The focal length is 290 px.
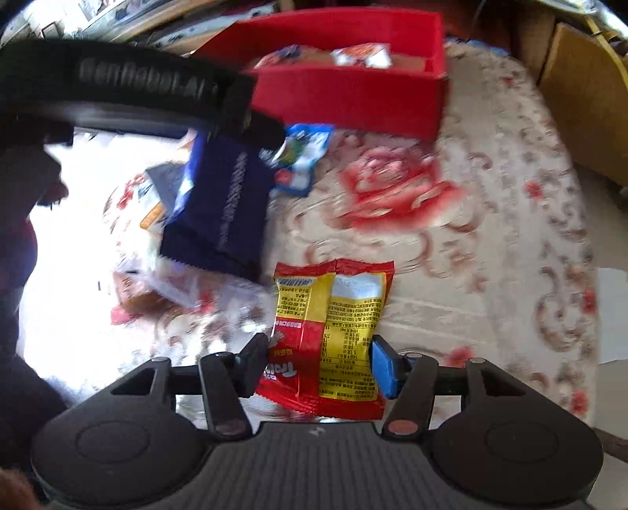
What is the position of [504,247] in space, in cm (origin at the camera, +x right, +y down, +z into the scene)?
(13.3, -1.8, 17.7)

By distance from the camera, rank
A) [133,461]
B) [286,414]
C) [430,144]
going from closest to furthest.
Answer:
[133,461] < [286,414] < [430,144]

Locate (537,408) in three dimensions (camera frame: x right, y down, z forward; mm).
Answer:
(55, 34, 51)

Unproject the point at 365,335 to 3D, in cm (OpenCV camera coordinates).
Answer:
(2.2, 2.9, 13.3)

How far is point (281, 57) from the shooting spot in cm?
26.4

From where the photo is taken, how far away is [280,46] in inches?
12.59

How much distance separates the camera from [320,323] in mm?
135

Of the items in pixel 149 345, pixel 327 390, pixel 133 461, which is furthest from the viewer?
pixel 149 345

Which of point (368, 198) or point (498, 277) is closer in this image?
point (498, 277)

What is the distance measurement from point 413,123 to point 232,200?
6.13 inches

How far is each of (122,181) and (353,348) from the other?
31.9 centimetres

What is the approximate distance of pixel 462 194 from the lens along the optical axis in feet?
0.648

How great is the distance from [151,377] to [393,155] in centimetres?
22.6

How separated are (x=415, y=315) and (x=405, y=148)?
14.1 centimetres

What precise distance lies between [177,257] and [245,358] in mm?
78

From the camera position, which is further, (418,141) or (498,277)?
(418,141)

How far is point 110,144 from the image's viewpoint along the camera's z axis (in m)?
0.324

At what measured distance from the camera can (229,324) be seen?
19.3cm

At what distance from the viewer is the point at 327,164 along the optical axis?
229 millimetres

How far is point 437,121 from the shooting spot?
197 millimetres

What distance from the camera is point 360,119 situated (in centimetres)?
22.3

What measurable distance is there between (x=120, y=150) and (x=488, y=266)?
1.438 feet

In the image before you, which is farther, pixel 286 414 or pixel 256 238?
pixel 256 238
